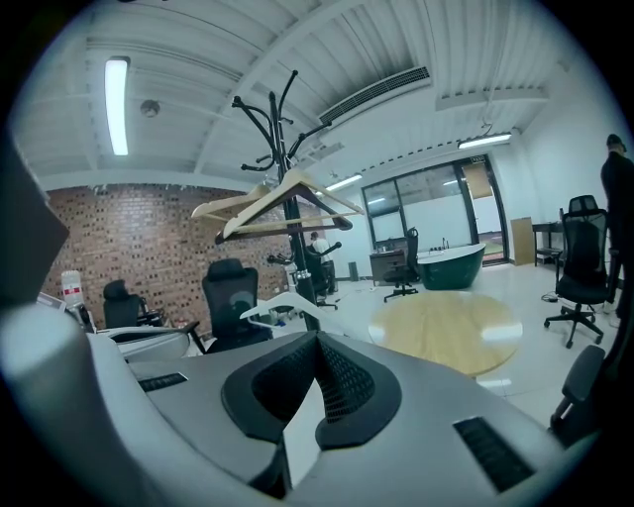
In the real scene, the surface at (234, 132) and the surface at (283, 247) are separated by 500.3 centimetres, point to point.
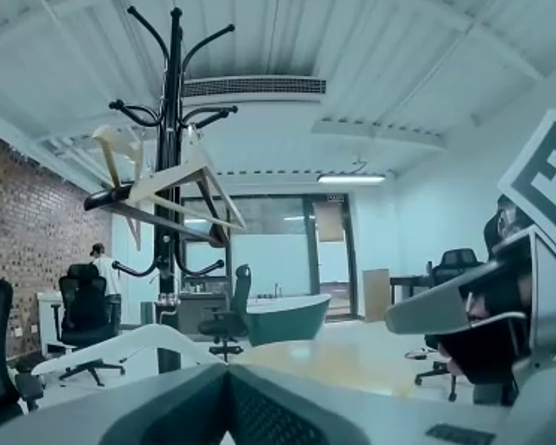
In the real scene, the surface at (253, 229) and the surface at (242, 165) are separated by 272.3 centimetres, point to point.
